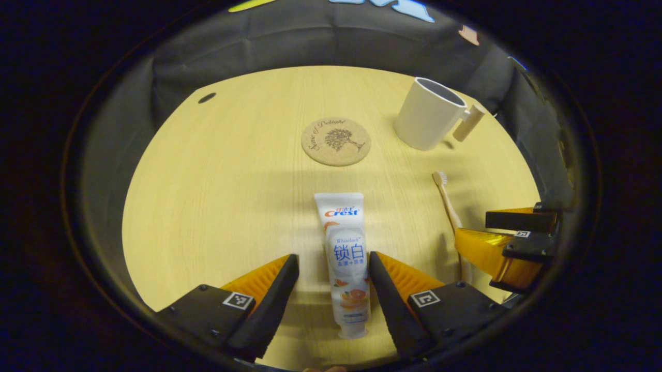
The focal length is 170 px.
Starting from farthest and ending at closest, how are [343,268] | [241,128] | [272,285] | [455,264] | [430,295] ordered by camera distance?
[241,128] > [455,264] > [343,268] > [272,285] > [430,295]

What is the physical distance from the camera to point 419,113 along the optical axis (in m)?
0.165

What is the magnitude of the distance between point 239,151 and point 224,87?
0.318 m

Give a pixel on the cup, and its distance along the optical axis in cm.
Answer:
(428, 121), 16.5 cm

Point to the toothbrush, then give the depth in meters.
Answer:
(448, 202), 0.170 meters

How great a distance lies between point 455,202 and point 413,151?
102mm

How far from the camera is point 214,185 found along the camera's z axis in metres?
0.164

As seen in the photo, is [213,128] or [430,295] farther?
[213,128]

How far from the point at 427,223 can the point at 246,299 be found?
18.9cm

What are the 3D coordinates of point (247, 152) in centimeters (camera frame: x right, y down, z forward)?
(-10.8, -5.1, 18.9)

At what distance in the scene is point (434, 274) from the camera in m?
0.133

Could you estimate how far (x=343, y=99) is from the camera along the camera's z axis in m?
0.255

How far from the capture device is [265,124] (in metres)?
0.214

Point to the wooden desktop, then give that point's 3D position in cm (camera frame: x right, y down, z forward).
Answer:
(222,196), at (-12.5, 1.2, 15.9)

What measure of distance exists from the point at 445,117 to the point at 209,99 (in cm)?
46.8

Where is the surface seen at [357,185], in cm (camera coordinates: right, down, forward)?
(2.9, -0.2, 17.8)

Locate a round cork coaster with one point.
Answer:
(336, 141)

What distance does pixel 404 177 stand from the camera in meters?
0.187

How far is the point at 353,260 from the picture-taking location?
0.120 metres

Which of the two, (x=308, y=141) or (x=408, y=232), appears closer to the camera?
(x=408, y=232)

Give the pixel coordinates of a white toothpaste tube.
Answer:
[345,261]

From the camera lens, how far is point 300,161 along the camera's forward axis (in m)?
0.187
